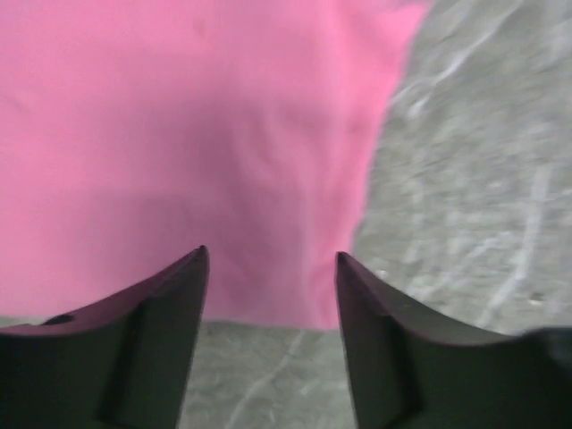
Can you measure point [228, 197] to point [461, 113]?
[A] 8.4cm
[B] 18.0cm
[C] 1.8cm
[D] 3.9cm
B
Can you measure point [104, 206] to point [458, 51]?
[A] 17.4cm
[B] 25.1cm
B
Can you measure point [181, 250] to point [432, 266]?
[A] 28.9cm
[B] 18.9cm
B
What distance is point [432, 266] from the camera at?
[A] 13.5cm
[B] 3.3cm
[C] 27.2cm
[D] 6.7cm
C
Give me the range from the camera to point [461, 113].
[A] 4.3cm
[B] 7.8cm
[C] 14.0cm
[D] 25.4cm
D
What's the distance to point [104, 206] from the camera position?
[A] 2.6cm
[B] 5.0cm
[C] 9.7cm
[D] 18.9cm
D
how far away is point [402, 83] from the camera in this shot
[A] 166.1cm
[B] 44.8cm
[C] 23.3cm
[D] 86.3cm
C
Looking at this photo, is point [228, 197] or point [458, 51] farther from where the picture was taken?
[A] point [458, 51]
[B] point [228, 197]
A
